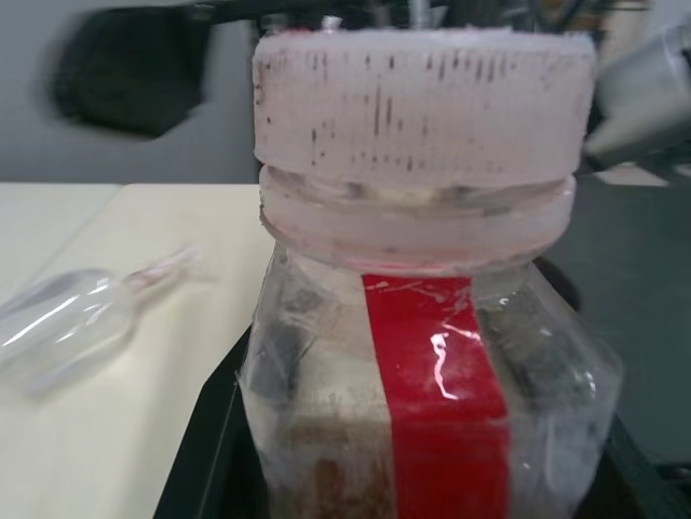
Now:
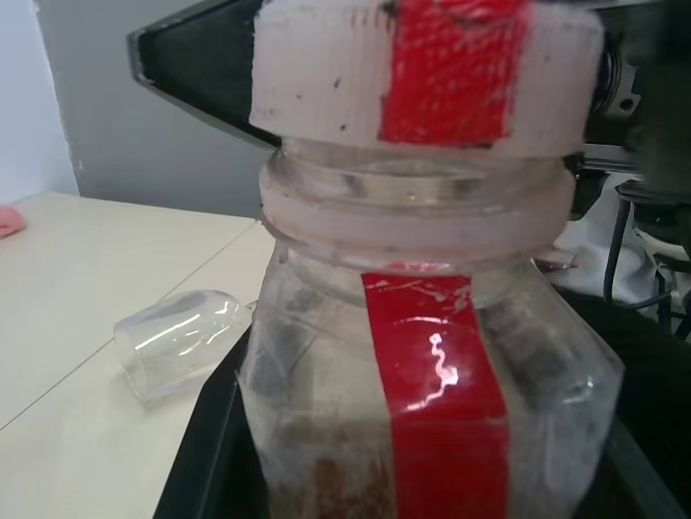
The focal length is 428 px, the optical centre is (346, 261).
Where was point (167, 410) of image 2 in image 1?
[56, 398]
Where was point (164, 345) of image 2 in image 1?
[40, 334]
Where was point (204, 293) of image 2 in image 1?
[78, 274]
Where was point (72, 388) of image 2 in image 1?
out of view
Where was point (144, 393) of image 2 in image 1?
[26, 385]
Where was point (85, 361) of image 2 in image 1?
out of view
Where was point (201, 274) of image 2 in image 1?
[69, 251]
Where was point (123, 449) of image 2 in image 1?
[14, 445]
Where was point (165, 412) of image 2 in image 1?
[56, 399]
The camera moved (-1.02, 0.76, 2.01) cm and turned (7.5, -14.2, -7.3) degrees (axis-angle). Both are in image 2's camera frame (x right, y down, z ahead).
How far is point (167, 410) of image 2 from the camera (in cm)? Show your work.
Match in image 1: (56, 398)
Lens distortion: small
With the camera's turn undone = (56, 398) rotated by (-7.5, 14.2, 7.3) degrees = (166, 411)
Disparity in x = 166 − 167 = -1 px, too small to triangulate
Estimated depth ≈ 28.6 cm
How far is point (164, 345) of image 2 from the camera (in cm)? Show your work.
Match in image 1: (40, 334)
Lens distortion: small
With the camera's turn undone = (40, 334) rotated by (-7.5, 14.2, 7.3) degrees = (164, 350)
Disparity in y = 350 − 345 = 5 px, too small to triangulate
Estimated depth ≈ 29.1 cm
